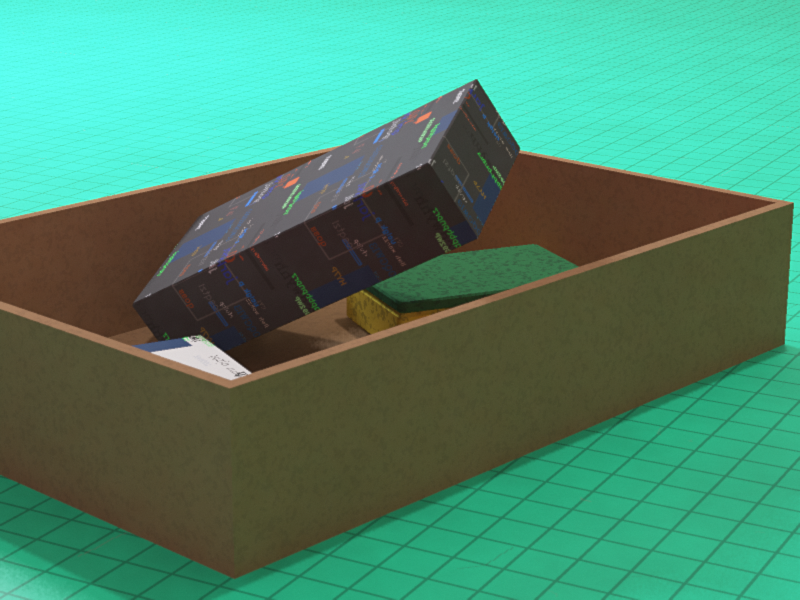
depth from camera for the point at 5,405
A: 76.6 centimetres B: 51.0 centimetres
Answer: A
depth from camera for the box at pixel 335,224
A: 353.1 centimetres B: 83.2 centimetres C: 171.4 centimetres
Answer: B
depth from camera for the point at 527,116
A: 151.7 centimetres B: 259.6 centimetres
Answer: A
